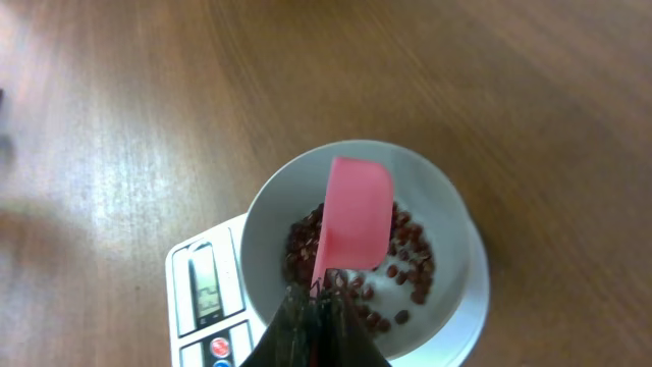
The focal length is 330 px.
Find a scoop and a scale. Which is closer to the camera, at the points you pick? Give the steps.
Scoop: at (357, 219), depth ≈ 10.9 cm
Scale: at (216, 324), depth ≈ 22.8 cm
Comparison: 10.9 < 22.8
Closer: scoop
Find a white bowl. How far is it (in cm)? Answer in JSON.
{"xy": [290, 195], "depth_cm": 21.0}
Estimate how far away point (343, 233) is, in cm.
10.7
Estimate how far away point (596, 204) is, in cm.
23.6
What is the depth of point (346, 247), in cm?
10.7
